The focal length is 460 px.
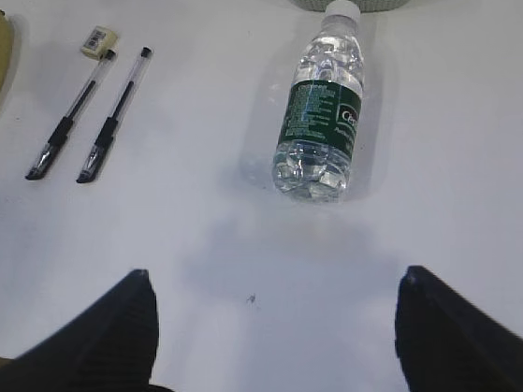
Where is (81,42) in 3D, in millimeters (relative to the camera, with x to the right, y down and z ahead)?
(-188, -161, 488)

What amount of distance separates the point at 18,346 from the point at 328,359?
25.2 cm

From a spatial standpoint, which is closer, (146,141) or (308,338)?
(308,338)

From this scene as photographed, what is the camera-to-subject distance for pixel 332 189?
1.137ft

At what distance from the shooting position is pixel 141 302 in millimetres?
107

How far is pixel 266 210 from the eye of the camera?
0.388 meters

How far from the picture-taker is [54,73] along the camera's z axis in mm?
480

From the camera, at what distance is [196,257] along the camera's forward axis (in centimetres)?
38.6

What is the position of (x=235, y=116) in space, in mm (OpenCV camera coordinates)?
(-23, -74, 425)

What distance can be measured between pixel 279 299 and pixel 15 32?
41.1 centimetres

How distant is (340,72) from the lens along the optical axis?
360 millimetres

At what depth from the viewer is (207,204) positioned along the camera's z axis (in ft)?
1.314

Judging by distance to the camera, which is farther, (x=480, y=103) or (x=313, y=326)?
(x=480, y=103)

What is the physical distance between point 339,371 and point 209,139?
22.4cm

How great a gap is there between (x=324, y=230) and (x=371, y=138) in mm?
91

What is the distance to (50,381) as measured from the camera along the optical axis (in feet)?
0.239

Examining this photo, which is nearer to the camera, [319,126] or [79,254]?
[319,126]

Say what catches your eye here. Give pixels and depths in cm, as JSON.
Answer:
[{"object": "bottle", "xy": [321, 120], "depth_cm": 34.3}]
